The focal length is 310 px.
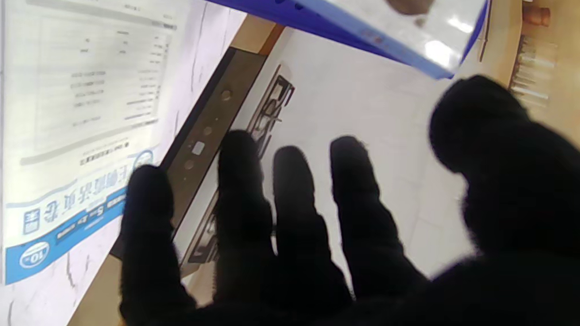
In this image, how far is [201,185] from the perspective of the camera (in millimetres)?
579

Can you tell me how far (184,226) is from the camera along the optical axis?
570 mm

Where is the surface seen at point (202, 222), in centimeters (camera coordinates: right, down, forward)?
(-16.3, 11.1, 57.1)

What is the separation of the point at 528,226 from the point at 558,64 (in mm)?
576

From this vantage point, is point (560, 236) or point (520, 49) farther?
point (520, 49)

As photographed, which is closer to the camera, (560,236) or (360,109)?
(560,236)

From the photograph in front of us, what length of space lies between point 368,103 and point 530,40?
252mm

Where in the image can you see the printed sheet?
[84,85]

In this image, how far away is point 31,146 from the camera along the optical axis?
240mm

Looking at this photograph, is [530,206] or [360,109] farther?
[360,109]

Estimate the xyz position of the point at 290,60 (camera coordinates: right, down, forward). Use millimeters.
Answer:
(-1, -196, 598)

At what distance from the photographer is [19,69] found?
0.673 feet

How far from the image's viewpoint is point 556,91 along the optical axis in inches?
18.76

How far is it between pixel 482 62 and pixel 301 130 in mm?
306

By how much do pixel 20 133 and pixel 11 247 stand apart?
10.8 cm

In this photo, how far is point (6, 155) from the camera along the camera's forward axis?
221 millimetres

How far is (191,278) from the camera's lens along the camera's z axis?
55.8 cm

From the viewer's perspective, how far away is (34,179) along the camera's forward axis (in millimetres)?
255
